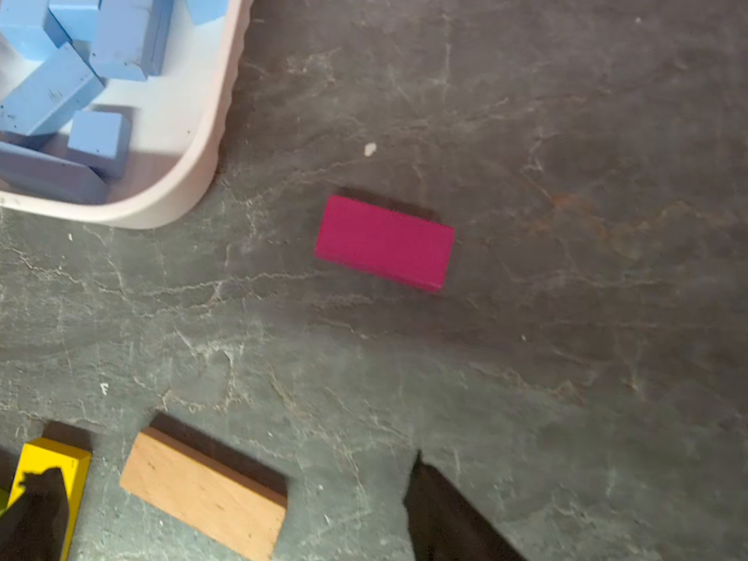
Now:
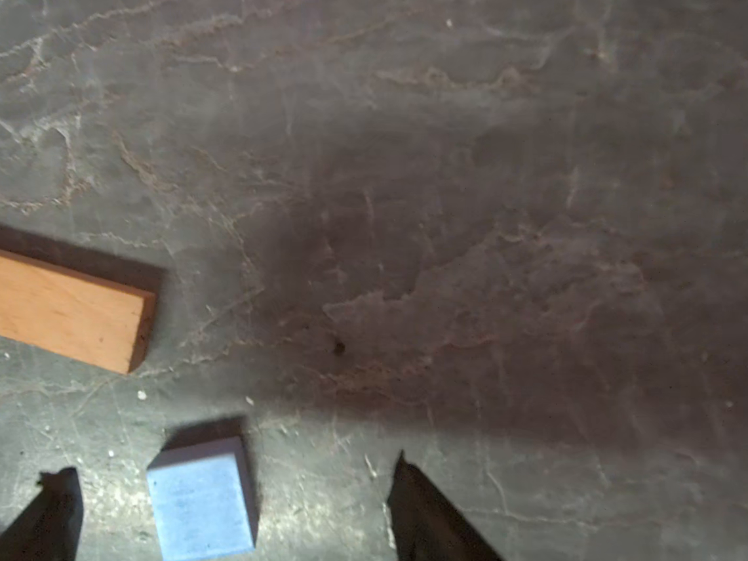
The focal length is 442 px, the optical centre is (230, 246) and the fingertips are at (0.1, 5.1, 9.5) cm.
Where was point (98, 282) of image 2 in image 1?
[249, 486]
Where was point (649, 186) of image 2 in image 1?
[668, 493]
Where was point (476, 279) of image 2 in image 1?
[536, 539]
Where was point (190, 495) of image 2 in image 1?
out of view
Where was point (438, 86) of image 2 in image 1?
[514, 382]
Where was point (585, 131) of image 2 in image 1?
[621, 440]
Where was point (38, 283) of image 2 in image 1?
[206, 479]
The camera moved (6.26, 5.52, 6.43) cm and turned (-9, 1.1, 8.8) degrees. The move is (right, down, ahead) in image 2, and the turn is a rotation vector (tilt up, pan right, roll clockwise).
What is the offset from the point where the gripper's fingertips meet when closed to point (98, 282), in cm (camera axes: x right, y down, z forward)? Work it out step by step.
In image 1: (249, 486)
Lens distortion: small
With the camera's turn undone = (249, 486) rotated by (9, -1.1, -8.8) degrees = (268, 398)
Shift in x = 268 - 98 = 170 px
Pixels from centre = 268 - 230 = 38 px
Depth = (focal length · move right - pixels from centre · move ahead) / shift = (442 · 6.26 - 38 · 6.43) / 170 = (2766.92 - 244.34) / 170 = 2522.58 / 170 = 14.8 cm
Right of the camera = (x - centre x) · depth / focal length = (98 - 230) · 14.8 / 442 = -4.4 cm
Down from the camera = (y - centre y) · depth / focal length = (282 - 246) · 14.8 / 442 = 1.2 cm
From the fingertips = (right, down, depth) - fingertips = (-4.4, 1.2, 14.8) - (0.1, 5.1, 9.5) = (-4.5, -3.9, 5.3) cm
Would the fingertips close on that exact spot? no
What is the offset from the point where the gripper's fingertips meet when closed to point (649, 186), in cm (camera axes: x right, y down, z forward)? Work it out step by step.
In image 1: (668, 493)
Lens distortion: small, but non-square pixels can throw off triangulation
Depth by eye ≈ 13.7 cm
Right of the camera ≈ 13.0 cm
Down from the camera ≈ -1.7 cm
From the fingertips = (right, down, depth) - fingertips = (13.0, -1.7, 13.7) - (0.1, 5.1, 9.5) = (12.9, -6.8, 4.2) cm
Would the fingertips close on that exact spot? no
